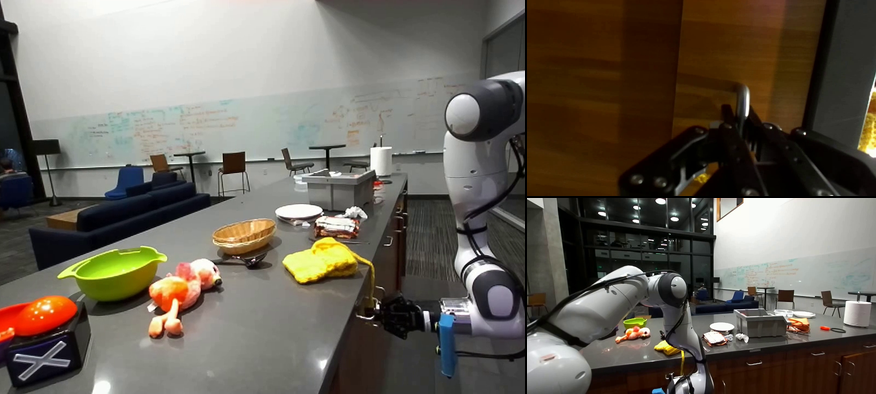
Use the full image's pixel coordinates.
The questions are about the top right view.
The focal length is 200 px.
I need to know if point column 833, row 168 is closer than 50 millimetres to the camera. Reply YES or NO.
NO
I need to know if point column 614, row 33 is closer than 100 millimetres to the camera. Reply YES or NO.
NO
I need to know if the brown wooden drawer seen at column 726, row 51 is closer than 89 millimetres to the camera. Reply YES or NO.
NO
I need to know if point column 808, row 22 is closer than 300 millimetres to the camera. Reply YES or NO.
YES
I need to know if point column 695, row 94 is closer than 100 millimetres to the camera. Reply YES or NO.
NO
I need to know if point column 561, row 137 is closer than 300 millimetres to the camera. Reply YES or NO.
YES
